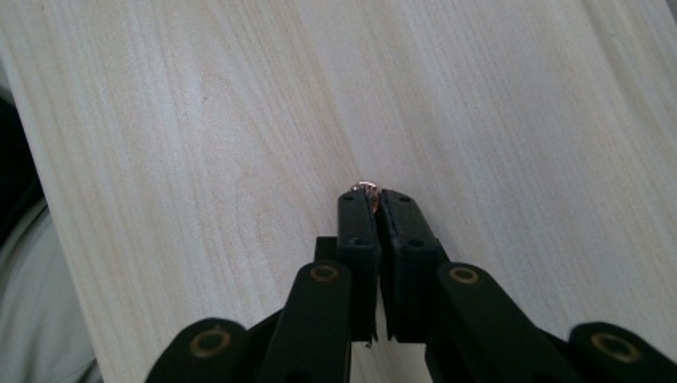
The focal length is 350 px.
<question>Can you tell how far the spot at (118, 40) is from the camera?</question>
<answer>around 12.2 centimetres</answer>
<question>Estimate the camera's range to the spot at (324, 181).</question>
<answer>around 11.6 centimetres</answer>
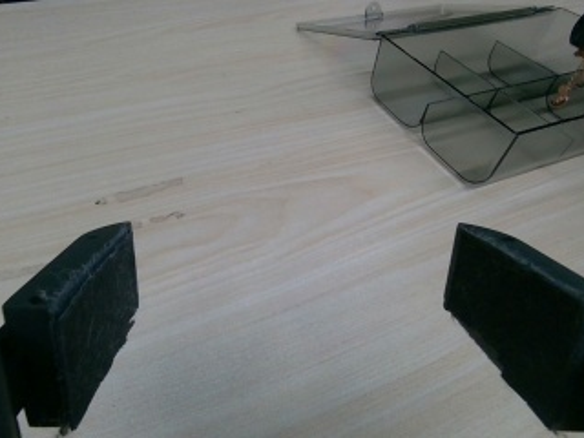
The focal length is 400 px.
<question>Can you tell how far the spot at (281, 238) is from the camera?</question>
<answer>around 21.5 centimetres</answer>
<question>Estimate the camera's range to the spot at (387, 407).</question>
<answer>around 16.3 centimetres</answer>
